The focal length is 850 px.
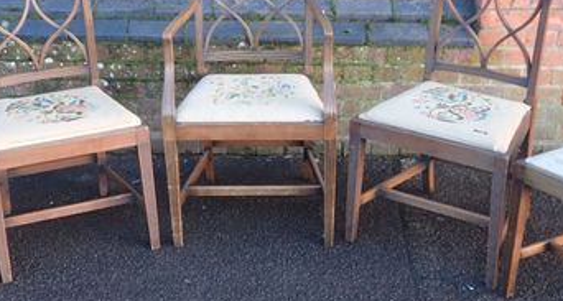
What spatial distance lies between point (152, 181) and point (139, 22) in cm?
96

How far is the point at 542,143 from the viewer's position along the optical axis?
3895mm

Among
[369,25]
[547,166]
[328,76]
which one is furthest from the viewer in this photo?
[369,25]

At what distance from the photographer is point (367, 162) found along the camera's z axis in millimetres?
3874

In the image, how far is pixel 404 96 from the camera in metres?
3.17

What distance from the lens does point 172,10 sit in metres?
3.77

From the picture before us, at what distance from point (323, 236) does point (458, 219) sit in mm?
510

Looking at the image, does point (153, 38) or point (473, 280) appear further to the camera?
point (153, 38)

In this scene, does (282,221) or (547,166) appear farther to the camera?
(282,221)

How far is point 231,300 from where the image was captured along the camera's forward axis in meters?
2.88

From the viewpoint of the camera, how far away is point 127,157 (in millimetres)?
3928

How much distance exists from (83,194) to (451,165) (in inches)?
64.2

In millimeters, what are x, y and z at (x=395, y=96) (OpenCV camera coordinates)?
(468, -222, 3494)

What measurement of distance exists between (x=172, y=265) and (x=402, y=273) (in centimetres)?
83

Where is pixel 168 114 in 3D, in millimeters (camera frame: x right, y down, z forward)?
(-399, -128, 2985)

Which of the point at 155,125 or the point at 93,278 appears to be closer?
the point at 93,278

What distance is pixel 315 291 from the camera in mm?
2920

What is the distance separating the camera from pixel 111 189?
3.65m

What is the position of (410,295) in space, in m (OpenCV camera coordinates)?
(0.44, 0.49, 2.91)

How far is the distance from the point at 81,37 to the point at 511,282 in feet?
6.77

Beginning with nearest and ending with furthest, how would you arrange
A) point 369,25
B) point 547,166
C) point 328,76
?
point 547,166, point 328,76, point 369,25

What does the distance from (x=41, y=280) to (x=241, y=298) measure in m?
0.72

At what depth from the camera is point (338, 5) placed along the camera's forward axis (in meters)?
3.78
